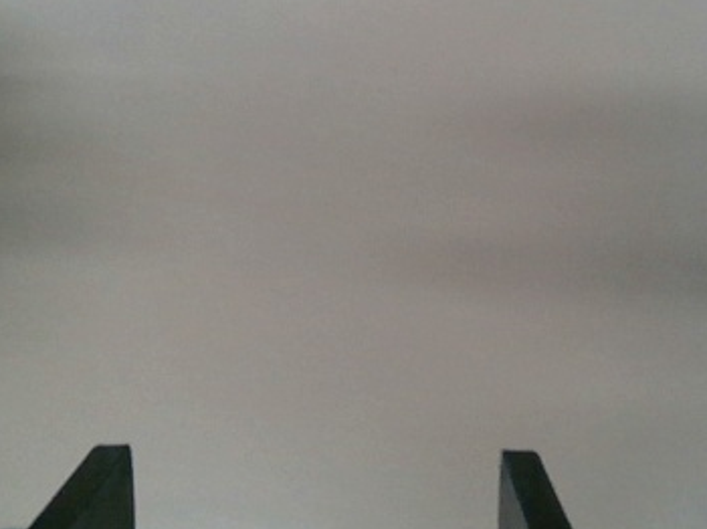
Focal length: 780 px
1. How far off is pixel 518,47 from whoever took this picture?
about 45.5 cm
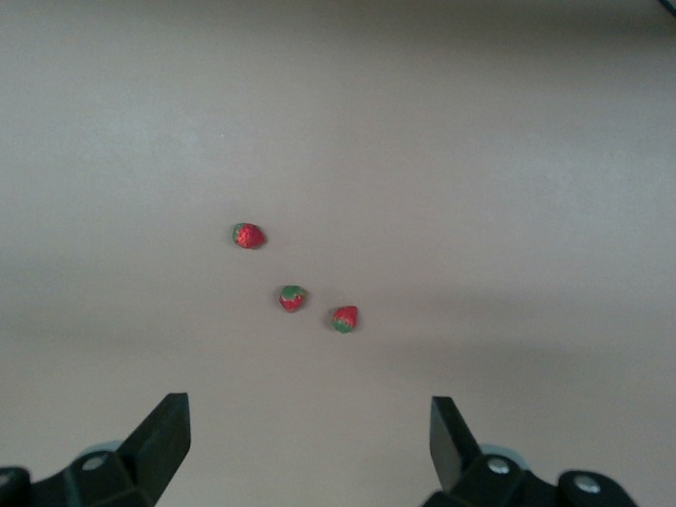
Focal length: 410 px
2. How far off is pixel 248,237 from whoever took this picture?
about 51.2 cm
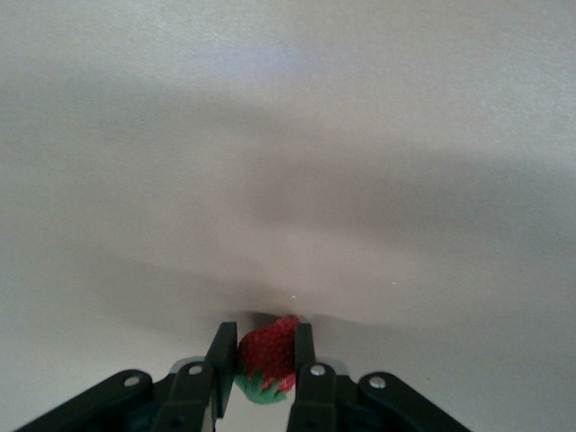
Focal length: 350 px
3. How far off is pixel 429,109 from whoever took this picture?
about 13.5 cm
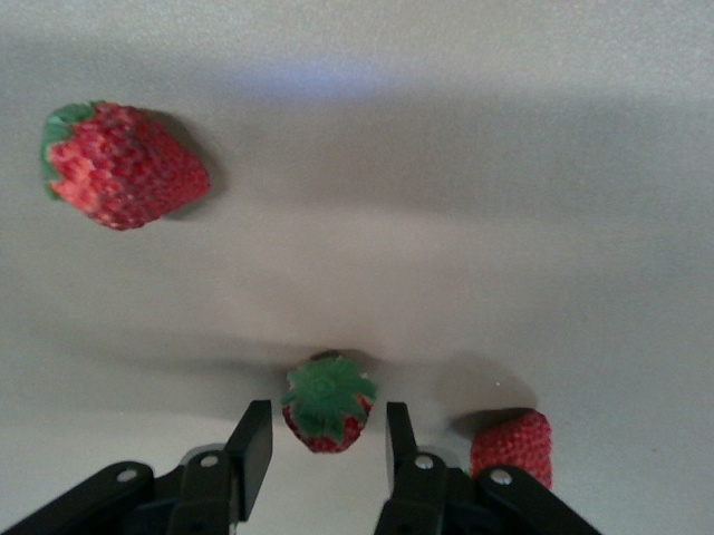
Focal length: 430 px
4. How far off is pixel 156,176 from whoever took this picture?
about 11.1 cm
